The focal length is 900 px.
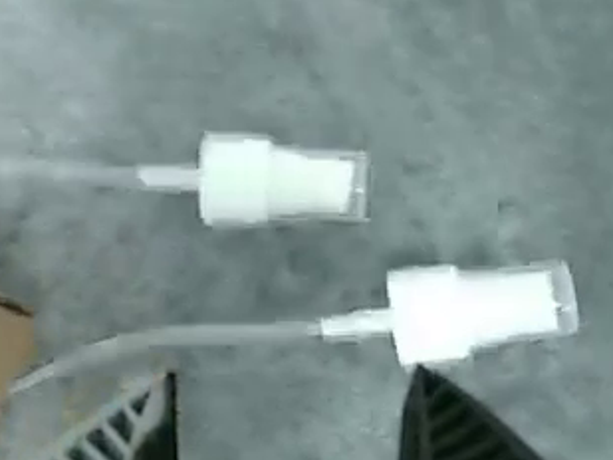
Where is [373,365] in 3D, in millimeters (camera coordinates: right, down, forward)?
(17, 34, 223)

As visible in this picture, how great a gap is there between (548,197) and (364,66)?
0.058 metres

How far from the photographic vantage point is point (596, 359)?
228 mm

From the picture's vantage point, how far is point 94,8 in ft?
0.788

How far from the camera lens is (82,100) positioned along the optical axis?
23.8cm

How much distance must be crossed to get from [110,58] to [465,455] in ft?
0.548

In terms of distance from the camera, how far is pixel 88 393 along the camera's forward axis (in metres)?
0.225

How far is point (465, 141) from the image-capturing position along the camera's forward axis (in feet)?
0.767

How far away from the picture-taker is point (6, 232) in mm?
234

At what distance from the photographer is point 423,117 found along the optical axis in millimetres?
235

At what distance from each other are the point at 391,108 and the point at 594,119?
51 millimetres

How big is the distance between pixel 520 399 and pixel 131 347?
99 mm

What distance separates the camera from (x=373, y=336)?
22.4cm

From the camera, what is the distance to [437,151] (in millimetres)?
234

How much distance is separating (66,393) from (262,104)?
9.1 cm

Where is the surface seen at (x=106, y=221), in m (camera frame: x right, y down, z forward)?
(-0.053, -0.002, 0.233)

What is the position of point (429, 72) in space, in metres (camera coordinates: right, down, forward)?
(0.032, -0.041, 0.236)

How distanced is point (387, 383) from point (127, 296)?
0.070 metres
